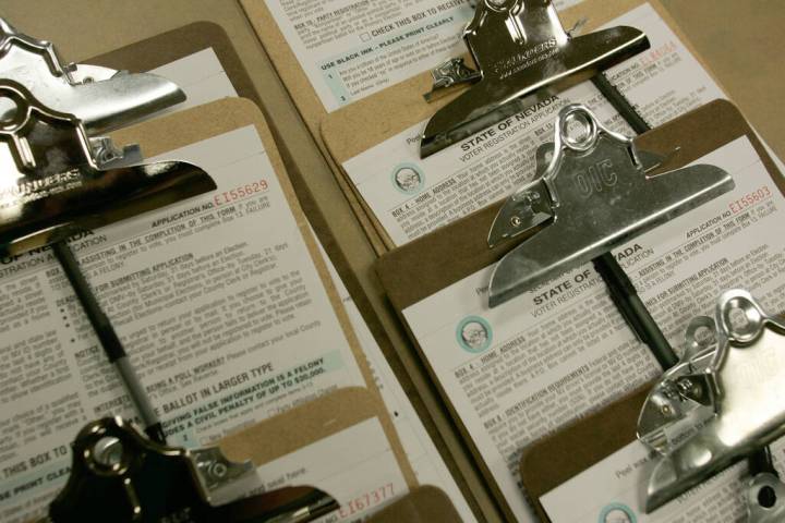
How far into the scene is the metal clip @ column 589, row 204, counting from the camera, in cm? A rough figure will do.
Around 58 cm.
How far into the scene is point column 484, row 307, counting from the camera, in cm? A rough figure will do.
Around 57 cm.
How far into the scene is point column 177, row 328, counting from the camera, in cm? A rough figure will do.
Around 55 cm.
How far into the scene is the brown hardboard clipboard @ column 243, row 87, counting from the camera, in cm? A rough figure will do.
Around 60 cm.
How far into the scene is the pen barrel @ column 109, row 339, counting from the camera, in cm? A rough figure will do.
Around 54 cm.
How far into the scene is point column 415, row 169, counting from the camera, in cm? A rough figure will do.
Around 60 cm.
